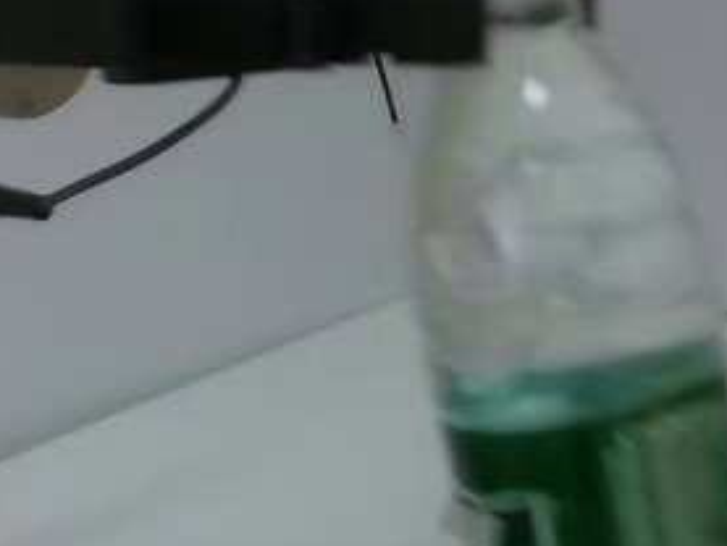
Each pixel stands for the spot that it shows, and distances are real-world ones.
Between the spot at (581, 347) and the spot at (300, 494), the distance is 0.41m.
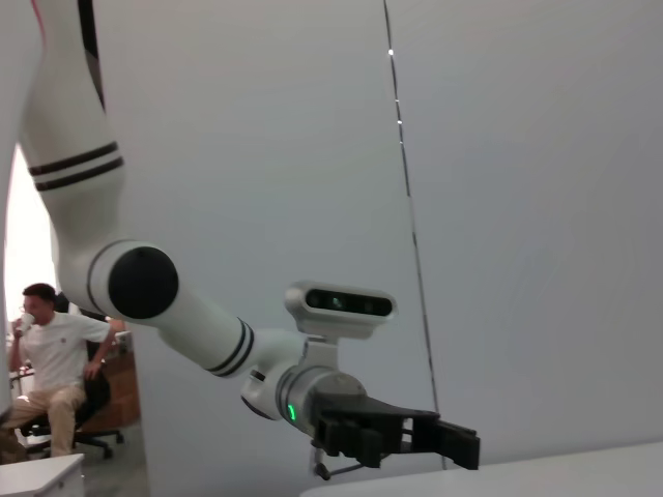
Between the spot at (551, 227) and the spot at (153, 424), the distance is 0.61m.
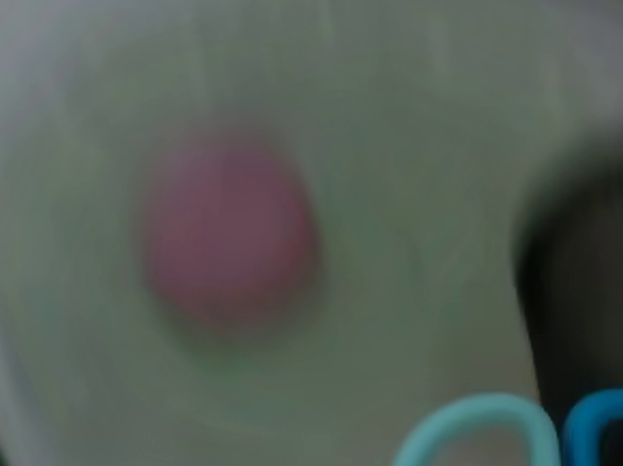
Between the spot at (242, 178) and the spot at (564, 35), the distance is 0.16m.
